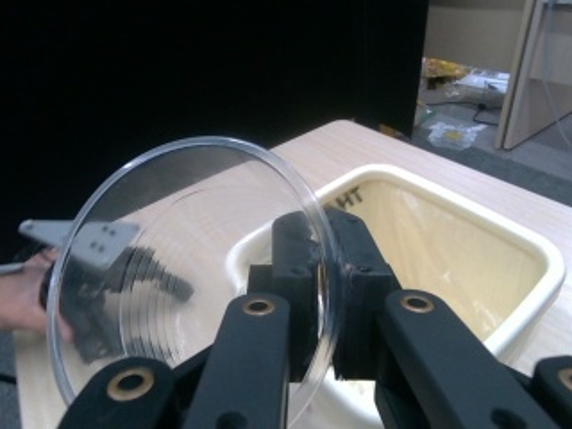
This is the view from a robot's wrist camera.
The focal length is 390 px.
Estimate the distance between the camera and the spot at (569, 192).
approximately 149 cm
Depth-wise, the spot at (413, 27) or the spot at (467, 117): which comes first?
the spot at (413, 27)
how about the spot at (188, 86), is it farther than 170 cm from the camera
Reply YES or NO.
NO
Checking: how far is the spot at (440, 84) from my camera right now?
approximately 236 cm
the spot at (290, 109) further than 180 cm from cam
Reply YES or NO.
NO
